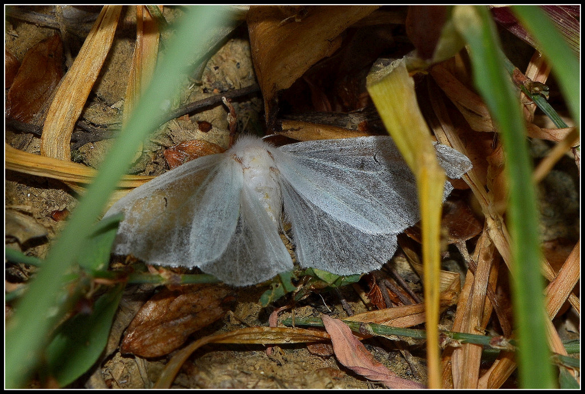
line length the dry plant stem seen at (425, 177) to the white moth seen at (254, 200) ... 0.03 m.
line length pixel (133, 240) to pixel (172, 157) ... 0.02 m.
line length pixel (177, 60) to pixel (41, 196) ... 0.04 m.
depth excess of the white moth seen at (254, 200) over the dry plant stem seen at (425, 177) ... 0.03 m.
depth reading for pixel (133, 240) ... 0.06 m.
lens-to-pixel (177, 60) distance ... 0.04 m.
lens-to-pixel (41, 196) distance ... 0.07 m.
